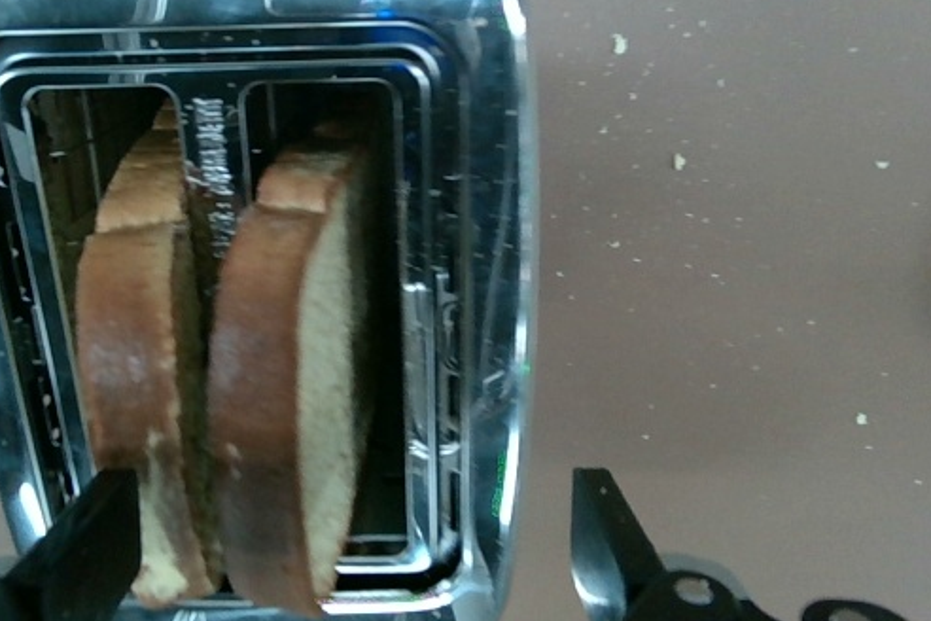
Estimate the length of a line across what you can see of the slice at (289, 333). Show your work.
Actual span ≈ 10.8 cm
Edges: (289, 150), (289, 608)
Span in the image = 608 − 150 = 458 px
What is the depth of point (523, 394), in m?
0.199
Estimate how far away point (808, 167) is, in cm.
36.0
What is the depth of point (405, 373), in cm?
19.3
